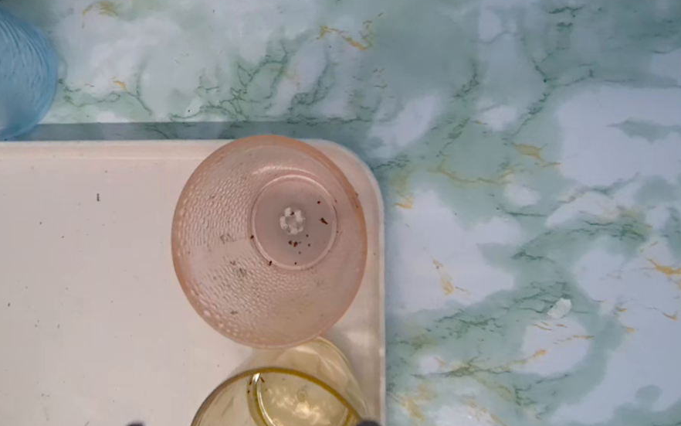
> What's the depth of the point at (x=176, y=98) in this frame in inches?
10.7 inches
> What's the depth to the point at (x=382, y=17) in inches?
10.4 inches
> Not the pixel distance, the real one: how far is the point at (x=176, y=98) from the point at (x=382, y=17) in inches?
4.6 inches
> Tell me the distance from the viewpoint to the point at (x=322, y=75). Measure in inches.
10.5 inches
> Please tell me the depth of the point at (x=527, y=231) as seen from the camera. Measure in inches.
10.6 inches
